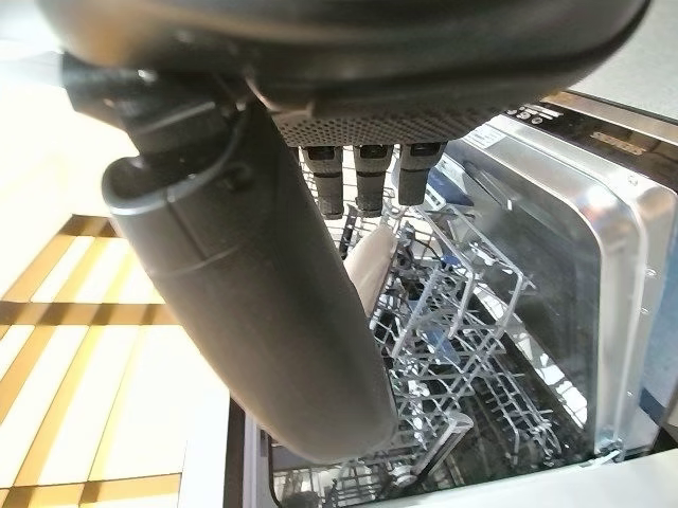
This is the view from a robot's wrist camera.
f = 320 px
Depth of the spot at pixel (388, 407) from the viewer in centimeters? Leave out the unit. -> 9.3
Give me the range from the camera to the spot at pixel (183, 284). Answer in centimeters. Leave out the unit. -> 5.7
Depth order question: does the spot at pixel (191, 310) come after the spot at pixel (353, 133) going away from the camera? -> no
Tell me how far into the scene the spot at pixel (307, 442) sits, measured from the camera. Answer in centimeters. Leave out the unit. -> 8.0
From this vantage point, how far off is the spot at pixel (278, 116) in centimeters? Leave out the unit. -> 6.6
the spot at pixel (306, 243) further than 10cm from cam -> no
